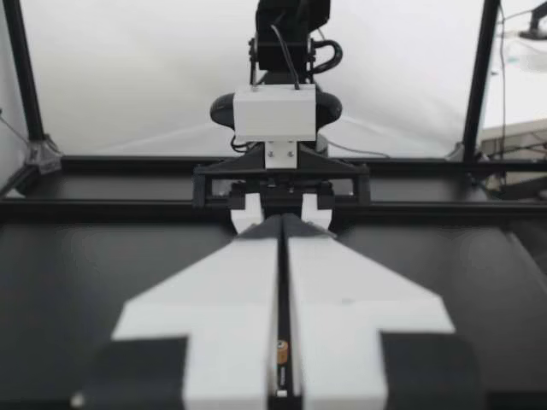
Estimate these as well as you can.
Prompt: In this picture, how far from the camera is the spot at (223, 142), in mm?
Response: 962 mm

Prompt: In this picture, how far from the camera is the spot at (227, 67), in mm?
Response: 902 mm

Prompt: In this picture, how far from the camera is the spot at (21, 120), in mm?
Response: 898 mm

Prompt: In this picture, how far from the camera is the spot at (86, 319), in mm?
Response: 581 mm

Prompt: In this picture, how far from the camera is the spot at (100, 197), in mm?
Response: 829 mm

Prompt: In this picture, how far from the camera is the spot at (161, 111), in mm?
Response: 934 mm

